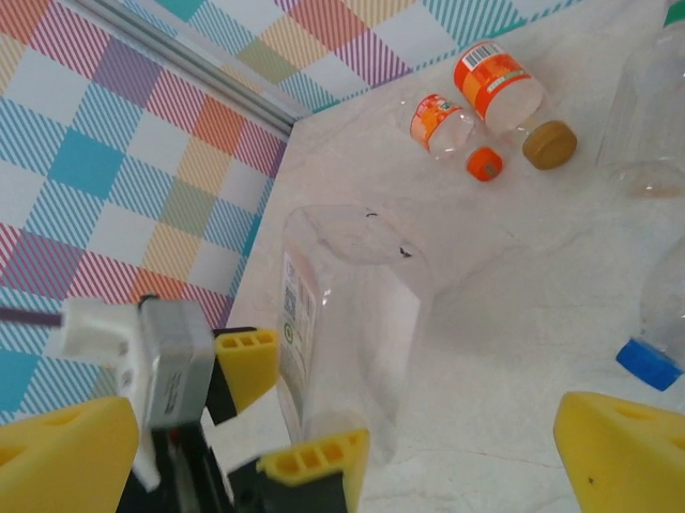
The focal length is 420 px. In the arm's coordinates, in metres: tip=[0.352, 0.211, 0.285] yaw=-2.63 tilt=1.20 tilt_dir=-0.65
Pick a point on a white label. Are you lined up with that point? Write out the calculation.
White label: at (484, 50)
Spot straight below the gripper: (666, 483)
Offset right in the picture ≈ -0.001 m
Offset up in the picture ≈ 0.377 m
Picture right, in the arm's axes = (cos(yaw), sin(yaw)) = (cos(-2.63), sin(-2.63)) = (-0.872, -0.490)
Picture up, in the arm's axes = (-sin(yaw), cos(yaw)) = (0.490, -0.872)
Move = offset right × picture right + offset up × picture up = -0.001 × (-0.872, -0.490) + 0.377 × (0.490, -0.872) = (0.186, -0.328) m
New position = tip + move = (0.352, 0.211) + (0.186, -0.328) = (0.538, -0.117) m
Distance to move = √(0.186² + (-0.328)²) = 0.377 m
Lined up (within 0.02 m)? 0.377 ≥ 0.02, so no
